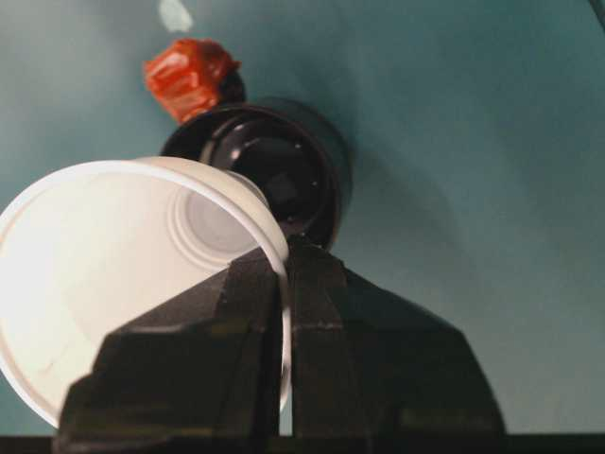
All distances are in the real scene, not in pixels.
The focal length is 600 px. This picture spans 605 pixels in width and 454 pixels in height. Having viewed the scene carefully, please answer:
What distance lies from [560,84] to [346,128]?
93 millimetres

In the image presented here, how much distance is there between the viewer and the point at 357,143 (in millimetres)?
269

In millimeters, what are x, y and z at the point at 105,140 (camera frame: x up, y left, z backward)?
(56, 102, -288)

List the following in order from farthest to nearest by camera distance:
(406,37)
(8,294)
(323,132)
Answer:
(406,37) → (323,132) → (8,294)

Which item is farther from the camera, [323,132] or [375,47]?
[375,47]

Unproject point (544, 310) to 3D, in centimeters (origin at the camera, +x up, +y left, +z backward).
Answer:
(-2.6, -10.8, -27.7)

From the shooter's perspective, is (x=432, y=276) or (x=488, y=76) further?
(x=432, y=276)

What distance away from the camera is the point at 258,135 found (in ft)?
0.80

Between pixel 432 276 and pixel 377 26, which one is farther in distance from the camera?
pixel 432 276

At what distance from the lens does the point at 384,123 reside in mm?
265

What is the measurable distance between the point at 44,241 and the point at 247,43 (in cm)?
15.9

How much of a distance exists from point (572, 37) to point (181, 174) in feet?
0.66

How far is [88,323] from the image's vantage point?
148mm

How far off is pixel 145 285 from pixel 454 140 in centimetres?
16.0

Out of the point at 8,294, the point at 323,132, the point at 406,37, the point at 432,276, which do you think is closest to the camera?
the point at 8,294

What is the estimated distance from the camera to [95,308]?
5.89 inches

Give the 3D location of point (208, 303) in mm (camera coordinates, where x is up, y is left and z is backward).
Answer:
(-7, 15, -82)

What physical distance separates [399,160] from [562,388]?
13.7 centimetres

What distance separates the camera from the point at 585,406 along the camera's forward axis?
11.28 inches

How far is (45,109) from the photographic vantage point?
0.29 meters

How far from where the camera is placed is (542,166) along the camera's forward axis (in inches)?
10.20

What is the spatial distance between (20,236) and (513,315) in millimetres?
220

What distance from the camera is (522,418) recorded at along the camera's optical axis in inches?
11.56
